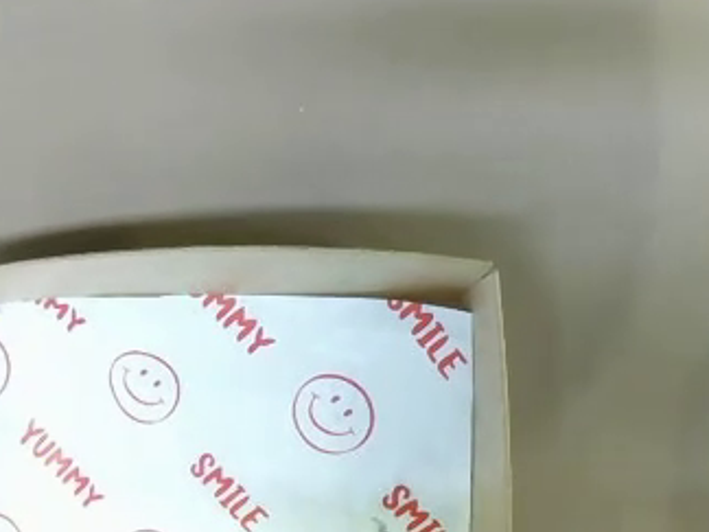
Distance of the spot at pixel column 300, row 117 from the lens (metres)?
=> 0.164 metres
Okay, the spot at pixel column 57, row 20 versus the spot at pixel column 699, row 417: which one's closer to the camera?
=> the spot at pixel column 699, row 417
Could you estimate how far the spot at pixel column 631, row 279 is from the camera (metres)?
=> 0.153 metres
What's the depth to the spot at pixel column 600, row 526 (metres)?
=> 0.158 metres
